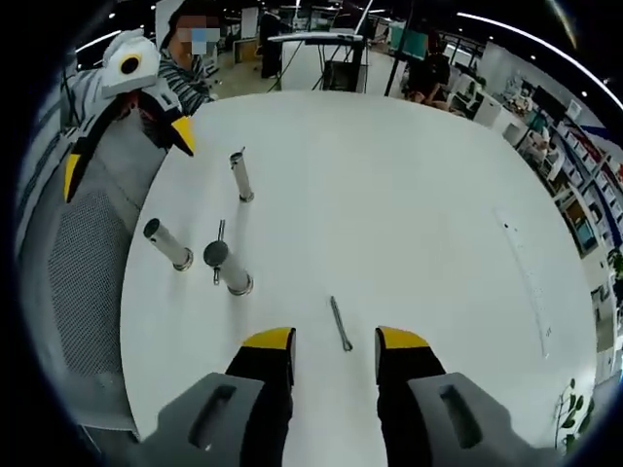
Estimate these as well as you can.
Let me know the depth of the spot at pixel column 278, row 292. Its depth is about 17.8 cm.
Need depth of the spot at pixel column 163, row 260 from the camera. It's roughly 17.7 cm from the lens.
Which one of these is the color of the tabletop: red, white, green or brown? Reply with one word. White
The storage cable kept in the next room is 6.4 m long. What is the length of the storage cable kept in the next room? It is 6.4 m.
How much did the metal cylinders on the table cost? I can't tell their price from the photo.
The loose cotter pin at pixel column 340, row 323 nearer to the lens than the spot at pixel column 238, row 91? Yes.
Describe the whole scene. A fisheye view shows a white table with several metal cylindrical pins standing on the left and a small thin pin lying near the front. Black and grey gripper fingers with yellow tips reach in from the bottom, and another gripper is visible at the upper left. Behind the table is a busy indoor workspace with people, shelves and strip lights.
